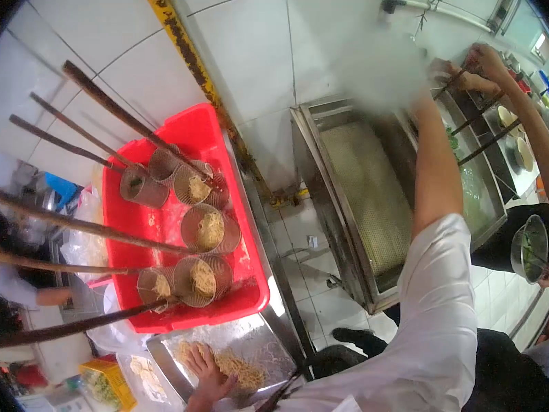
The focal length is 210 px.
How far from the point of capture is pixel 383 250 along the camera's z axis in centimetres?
56.6

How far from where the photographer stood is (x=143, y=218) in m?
0.531

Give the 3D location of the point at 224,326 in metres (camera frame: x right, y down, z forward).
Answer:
(-0.123, 0.295, 0.447)

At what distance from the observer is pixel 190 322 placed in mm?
326

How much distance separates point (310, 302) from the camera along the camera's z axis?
1189mm

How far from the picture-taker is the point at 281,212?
4.211 feet

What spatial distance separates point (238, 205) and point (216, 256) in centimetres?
18.3

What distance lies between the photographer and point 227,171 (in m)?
0.367

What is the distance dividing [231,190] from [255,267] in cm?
13.5

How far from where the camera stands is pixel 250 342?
434 mm

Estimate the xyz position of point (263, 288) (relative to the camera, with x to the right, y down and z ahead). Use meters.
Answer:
(-0.018, 0.131, 0.318)

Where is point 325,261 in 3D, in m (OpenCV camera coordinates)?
(0.314, 0.341, 1.257)

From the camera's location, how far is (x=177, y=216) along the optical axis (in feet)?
1.718

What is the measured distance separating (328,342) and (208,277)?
1088 mm

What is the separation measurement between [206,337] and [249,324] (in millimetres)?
125

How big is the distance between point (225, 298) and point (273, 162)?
64.7 centimetres

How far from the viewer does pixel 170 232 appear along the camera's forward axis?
512mm
